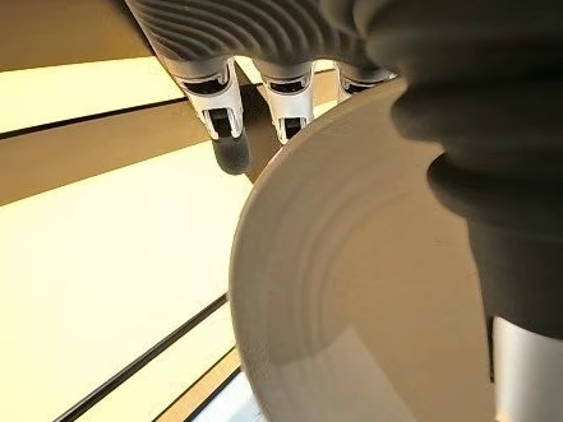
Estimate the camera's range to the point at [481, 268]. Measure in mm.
66mm

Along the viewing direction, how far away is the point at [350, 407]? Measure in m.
0.167m

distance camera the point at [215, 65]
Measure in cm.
12.4cm

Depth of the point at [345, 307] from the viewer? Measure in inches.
6.5in

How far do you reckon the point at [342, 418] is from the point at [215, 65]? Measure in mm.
147mm

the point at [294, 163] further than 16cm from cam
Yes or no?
no

